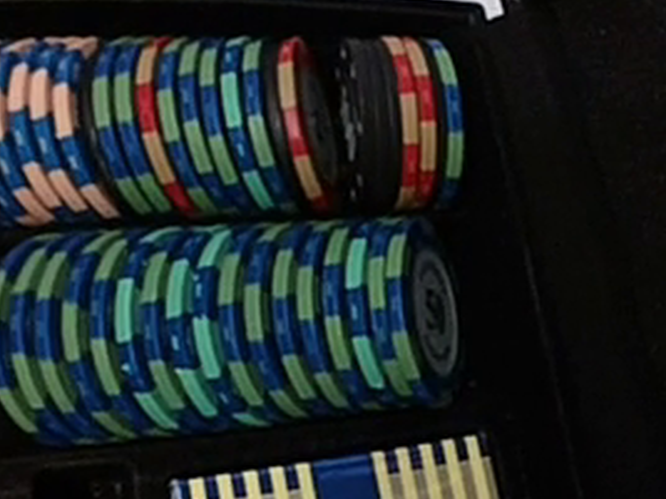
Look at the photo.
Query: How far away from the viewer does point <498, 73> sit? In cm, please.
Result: The depth is 18.9 centimeters.
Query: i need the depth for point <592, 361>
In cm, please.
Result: Close to 16.6 centimeters.
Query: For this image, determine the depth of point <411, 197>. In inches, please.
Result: Maybe 7.0 inches.
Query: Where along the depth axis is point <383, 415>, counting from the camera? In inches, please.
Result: It's about 6.5 inches away.
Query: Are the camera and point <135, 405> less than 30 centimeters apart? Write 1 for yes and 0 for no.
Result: 1
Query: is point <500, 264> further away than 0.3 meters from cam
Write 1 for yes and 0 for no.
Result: 0
